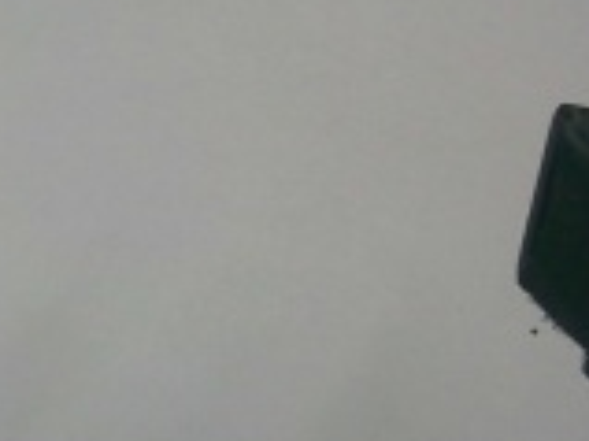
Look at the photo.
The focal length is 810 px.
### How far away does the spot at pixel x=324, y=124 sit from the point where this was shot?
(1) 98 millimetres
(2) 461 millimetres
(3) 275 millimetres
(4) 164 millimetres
3

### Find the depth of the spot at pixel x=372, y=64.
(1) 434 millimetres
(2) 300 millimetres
2

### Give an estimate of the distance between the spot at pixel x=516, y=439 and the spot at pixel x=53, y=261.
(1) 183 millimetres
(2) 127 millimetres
2

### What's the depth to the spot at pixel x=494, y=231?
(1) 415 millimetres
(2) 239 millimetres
2

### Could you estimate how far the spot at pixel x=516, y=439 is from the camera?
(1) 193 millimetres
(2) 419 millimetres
1

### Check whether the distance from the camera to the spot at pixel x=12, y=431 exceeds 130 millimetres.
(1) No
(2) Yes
2

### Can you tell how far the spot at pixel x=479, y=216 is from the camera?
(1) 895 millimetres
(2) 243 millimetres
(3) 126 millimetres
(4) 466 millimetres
2

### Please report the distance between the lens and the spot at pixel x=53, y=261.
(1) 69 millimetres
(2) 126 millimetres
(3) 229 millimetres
3

